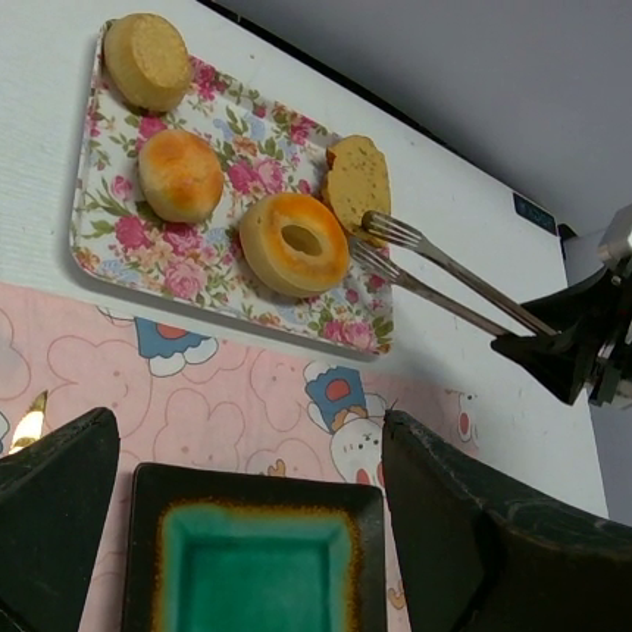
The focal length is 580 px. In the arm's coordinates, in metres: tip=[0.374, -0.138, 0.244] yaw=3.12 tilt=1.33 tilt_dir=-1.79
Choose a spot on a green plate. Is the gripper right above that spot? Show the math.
Green plate: at (140, 588)
Going straight down, the gripper lands at: (9, 505)
Offset right in the image ≈ 0.074 m
Offset up in the image ≈ -0.041 m
Image right, in the arm's axes = (cos(yaw), sin(yaw)) = (cos(3.12), sin(3.12)) = (-1.000, 0.022)
Image up, in the arm's axes = (-sin(yaw), cos(yaw)) = (-0.022, -1.000)
Move = offset right · image right + offset up · image up = 0.074 · (-1.000, 0.022) + (-0.041) · (-0.022, -1.000) = (-0.073, 0.043) m
Target = tip + move = (0.374, -0.138) + (-0.073, 0.043) = (0.301, -0.095) m
Distance to move = √((-0.073)² + 0.043²) = 0.085 m
Lined up (within 0.02 m)? 0.085 ≥ 0.02, so no
